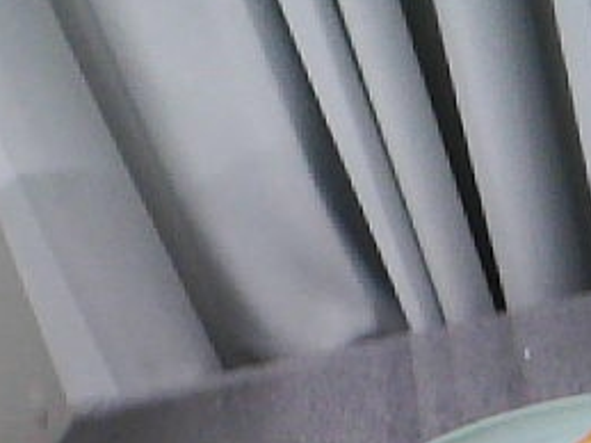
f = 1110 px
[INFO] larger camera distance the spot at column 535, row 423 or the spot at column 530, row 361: spot at column 530, row 361
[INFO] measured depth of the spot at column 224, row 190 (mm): 655
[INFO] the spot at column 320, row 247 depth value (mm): 652
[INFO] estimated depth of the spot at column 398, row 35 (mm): 600
